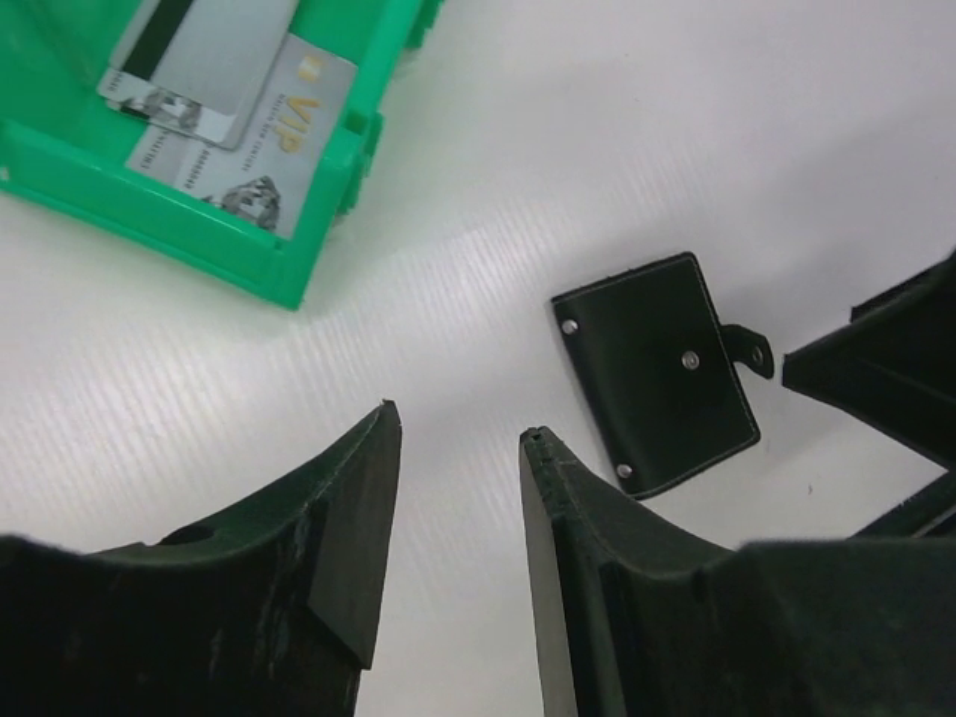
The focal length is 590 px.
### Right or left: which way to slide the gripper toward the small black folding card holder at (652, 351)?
Right, no doubt.

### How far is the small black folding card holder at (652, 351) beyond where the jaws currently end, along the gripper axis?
4.1in from the fingertips.

